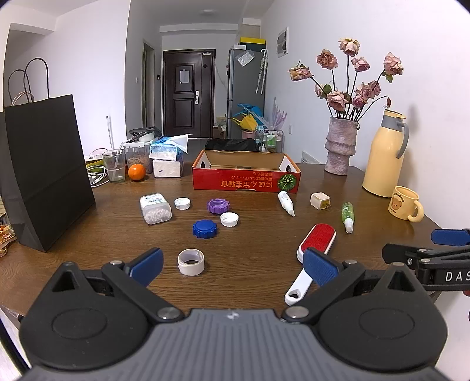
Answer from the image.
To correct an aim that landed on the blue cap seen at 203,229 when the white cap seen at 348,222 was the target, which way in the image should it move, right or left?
right
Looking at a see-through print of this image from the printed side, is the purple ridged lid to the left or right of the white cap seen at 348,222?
left
